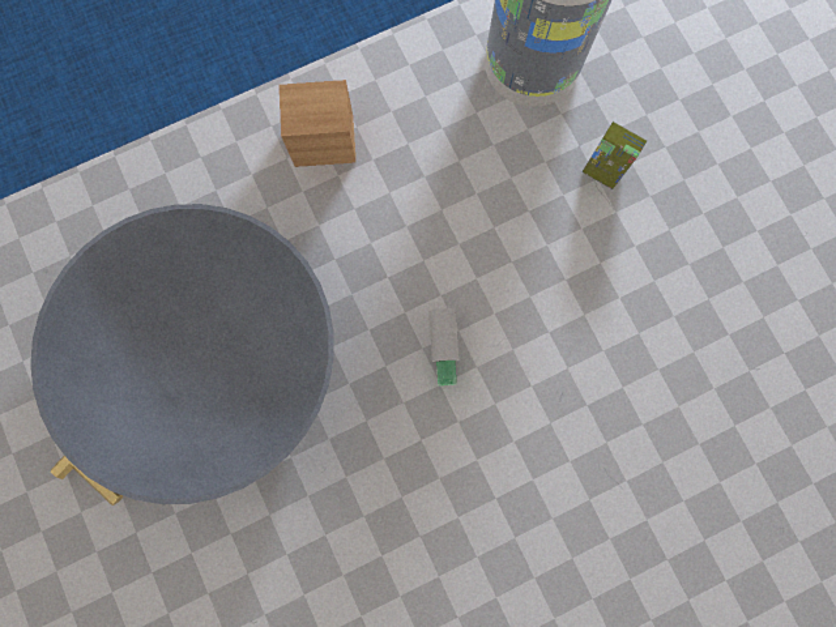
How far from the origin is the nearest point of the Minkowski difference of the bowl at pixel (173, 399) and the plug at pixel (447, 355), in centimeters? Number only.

6.9

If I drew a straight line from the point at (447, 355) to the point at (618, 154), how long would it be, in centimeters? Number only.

16.1

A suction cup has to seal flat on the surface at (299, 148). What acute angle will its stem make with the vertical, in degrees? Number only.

90

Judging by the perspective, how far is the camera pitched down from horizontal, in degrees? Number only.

80

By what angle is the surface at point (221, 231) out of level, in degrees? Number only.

59

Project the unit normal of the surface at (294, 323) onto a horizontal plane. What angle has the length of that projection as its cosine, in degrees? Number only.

48

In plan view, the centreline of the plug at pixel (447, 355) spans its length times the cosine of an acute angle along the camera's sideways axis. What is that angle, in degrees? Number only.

86

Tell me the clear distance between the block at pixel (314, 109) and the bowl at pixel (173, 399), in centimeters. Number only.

5.3

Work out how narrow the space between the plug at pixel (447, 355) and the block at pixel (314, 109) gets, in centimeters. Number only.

11.4

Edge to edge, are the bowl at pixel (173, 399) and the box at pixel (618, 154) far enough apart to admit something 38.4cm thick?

no

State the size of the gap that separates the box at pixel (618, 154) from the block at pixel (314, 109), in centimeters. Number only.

15.2

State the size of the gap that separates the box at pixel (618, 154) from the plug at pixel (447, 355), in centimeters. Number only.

12.9

